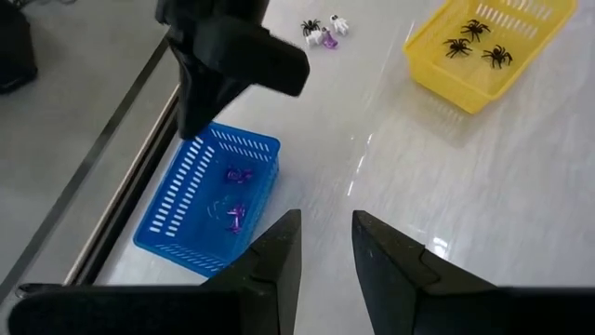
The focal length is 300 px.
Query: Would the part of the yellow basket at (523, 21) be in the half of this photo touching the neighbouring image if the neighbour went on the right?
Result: yes
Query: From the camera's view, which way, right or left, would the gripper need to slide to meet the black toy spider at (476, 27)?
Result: right
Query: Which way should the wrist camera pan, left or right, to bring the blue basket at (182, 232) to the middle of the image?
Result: left
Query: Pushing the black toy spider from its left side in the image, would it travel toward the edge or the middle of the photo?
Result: the edge
